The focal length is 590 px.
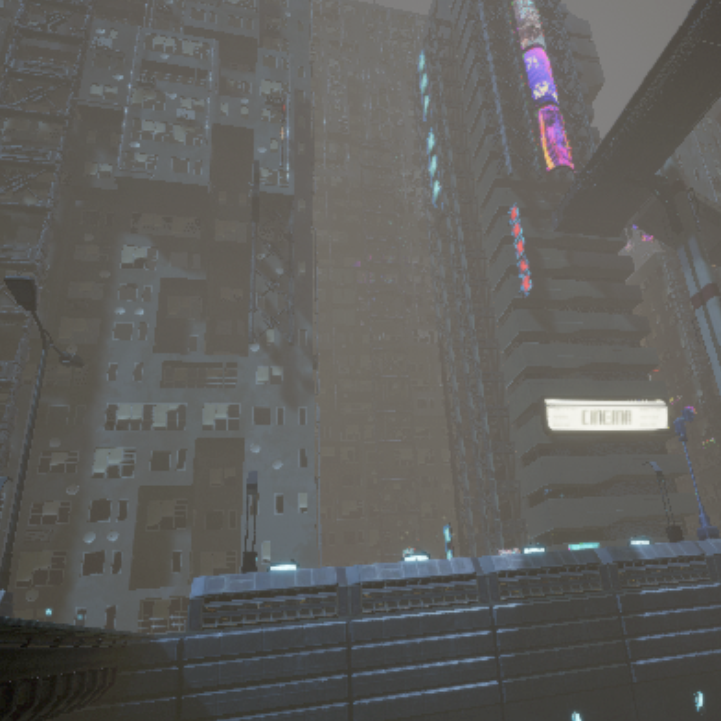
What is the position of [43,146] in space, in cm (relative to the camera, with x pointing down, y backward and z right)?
(-1500, -4591, -2185)

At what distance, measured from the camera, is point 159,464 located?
3899 cm

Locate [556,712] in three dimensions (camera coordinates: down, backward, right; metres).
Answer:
(14.39, -22.62, 8.02)

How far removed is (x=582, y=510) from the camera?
126 feet

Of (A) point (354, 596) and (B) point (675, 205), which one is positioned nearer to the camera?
(A) point (354, 596)

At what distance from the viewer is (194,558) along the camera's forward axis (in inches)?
1599

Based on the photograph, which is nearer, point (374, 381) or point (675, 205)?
point (675, 205)

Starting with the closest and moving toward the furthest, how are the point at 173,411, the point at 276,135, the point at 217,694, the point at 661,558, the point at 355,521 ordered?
the point at 217,694 → the point at 661,558 → the point at 173,411 → the point at 276,135 → the point at 355,521

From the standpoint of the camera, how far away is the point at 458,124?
58343 mm

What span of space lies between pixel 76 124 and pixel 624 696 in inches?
1989

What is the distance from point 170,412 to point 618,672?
3038cm

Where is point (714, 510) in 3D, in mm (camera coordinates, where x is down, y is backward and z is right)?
(14289, -51183, 33684)

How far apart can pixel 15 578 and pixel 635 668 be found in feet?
107

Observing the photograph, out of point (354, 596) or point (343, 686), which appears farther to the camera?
point (354, 596)

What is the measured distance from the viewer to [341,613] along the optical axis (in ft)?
77.2

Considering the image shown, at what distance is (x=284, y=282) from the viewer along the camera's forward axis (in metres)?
45.8

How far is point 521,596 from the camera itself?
24.7 meters

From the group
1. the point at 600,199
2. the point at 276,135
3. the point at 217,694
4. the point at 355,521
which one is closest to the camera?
the point at 217,694

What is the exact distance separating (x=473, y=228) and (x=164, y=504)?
111 ft

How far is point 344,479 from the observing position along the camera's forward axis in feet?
210

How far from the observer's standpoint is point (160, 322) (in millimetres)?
44645

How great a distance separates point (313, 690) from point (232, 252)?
1312 inches

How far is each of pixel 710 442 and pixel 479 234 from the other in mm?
29740
